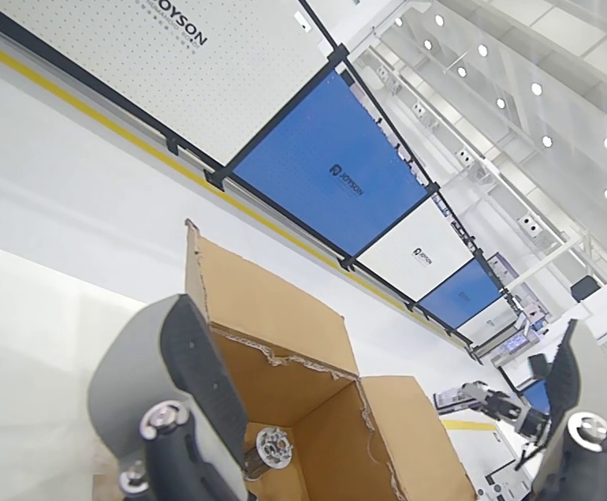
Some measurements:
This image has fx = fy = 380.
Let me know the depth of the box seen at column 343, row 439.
22.2 inches

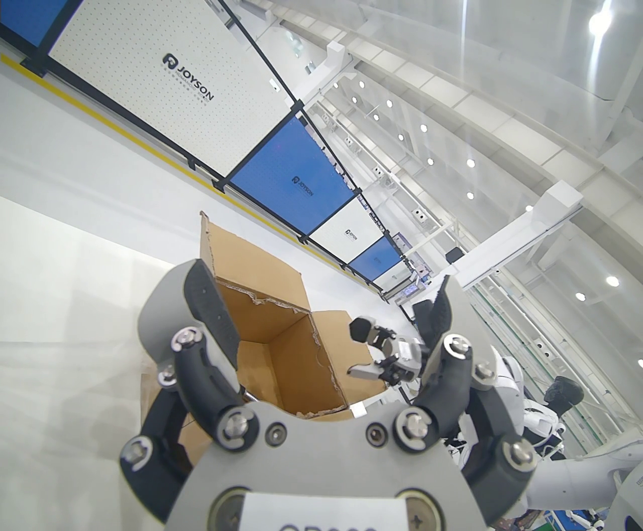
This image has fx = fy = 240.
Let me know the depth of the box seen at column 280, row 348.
24.4 inches

